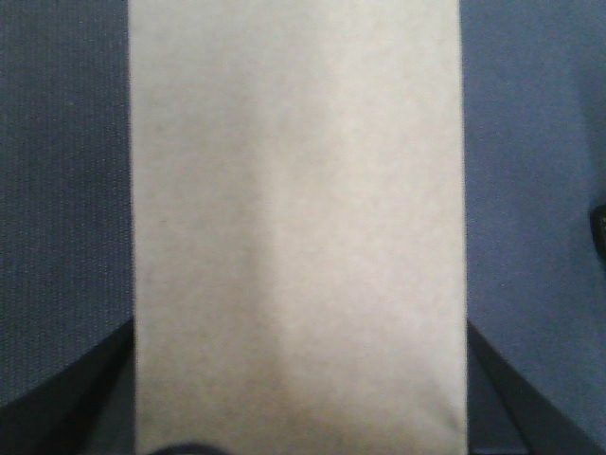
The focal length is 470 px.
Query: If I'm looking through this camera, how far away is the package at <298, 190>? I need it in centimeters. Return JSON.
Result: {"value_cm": 7.6}
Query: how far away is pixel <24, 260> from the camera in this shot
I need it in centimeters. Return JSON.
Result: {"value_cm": 22.2}
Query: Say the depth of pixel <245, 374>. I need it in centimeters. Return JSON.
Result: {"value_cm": 7.4}
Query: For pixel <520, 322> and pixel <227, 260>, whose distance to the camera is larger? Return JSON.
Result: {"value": "pixel <520, 322>"}
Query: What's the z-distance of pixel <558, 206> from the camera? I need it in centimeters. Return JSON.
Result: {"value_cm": 29.5}
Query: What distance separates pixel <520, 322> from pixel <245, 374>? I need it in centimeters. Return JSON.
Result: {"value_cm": 27.2}
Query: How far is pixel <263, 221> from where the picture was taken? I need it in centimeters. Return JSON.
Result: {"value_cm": 7.6}
